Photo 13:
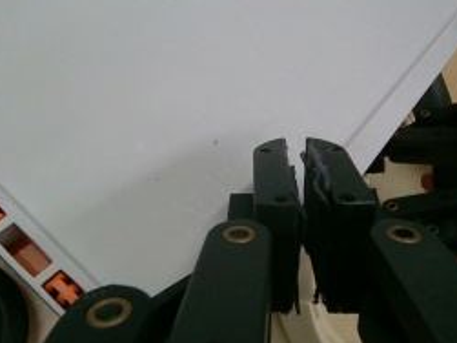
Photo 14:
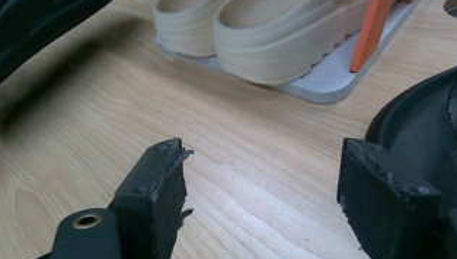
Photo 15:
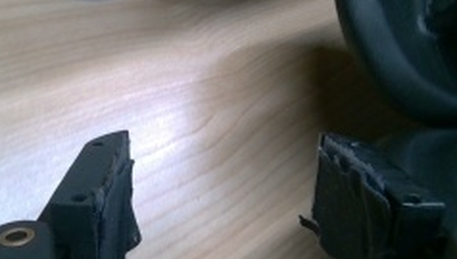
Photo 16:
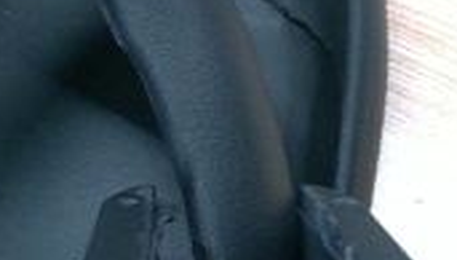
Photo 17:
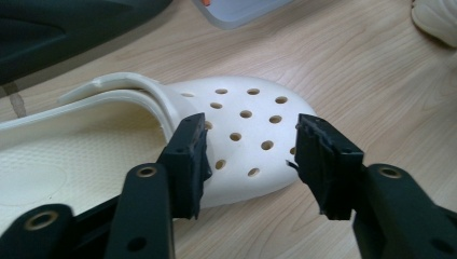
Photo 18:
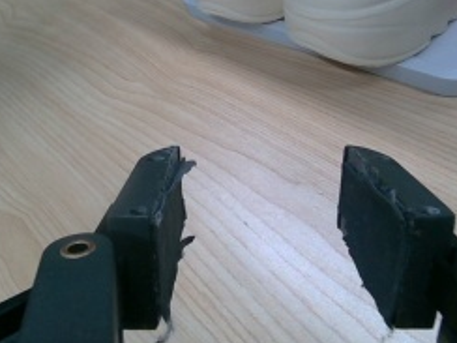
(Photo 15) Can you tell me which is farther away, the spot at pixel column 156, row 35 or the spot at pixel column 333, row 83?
spot at pixel column 333, row 83
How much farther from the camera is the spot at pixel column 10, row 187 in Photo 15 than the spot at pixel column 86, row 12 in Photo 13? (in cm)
2
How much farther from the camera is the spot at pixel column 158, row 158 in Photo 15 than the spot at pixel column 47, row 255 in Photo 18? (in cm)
11
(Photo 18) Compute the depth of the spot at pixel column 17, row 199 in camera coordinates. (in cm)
27
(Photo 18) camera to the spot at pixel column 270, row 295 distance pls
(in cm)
18
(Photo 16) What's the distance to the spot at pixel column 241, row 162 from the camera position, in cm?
8
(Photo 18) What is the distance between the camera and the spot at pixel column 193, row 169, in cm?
24
